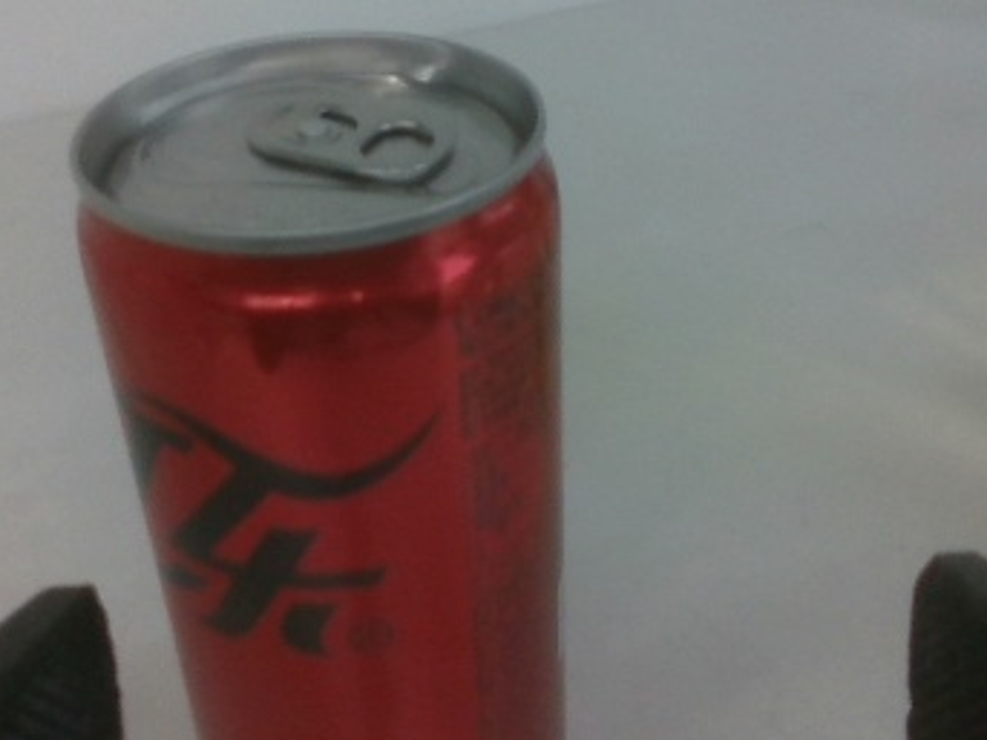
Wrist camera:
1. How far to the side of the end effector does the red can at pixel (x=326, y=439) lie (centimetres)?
2.0cm left
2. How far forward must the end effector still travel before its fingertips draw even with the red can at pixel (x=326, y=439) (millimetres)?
23mm
